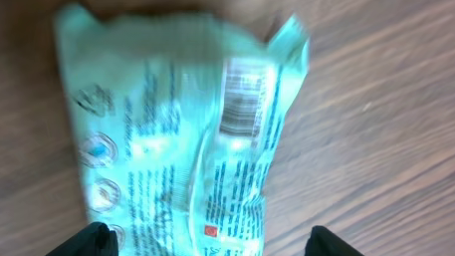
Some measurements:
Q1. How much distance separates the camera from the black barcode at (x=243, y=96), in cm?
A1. 10.3 centimeters from the camera.

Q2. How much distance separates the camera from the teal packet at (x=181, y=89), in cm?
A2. 10.0 centimeters from the camera.

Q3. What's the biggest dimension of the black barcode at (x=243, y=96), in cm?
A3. I make the black barcode at (x=243, y=96) about 2.3 centimeters.

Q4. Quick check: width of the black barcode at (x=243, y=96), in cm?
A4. Around 1.3 centimeters across.

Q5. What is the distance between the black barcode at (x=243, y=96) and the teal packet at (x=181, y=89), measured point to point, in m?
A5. Somewhere around 0.020 meters.

